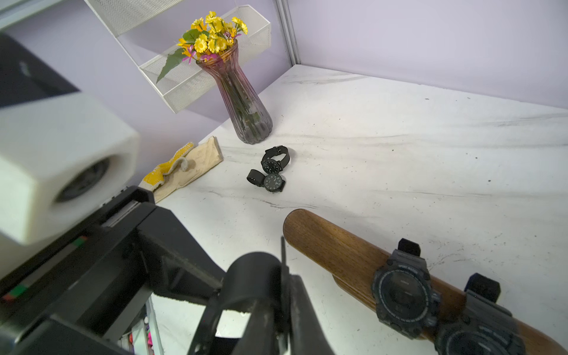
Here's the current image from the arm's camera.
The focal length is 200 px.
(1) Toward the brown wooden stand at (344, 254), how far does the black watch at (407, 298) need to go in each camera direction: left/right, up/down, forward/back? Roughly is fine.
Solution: Left: 40 millimetres / up: 18 millimetres / forward: 48 millimetres.
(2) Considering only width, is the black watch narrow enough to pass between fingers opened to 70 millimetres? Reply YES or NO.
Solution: YES.
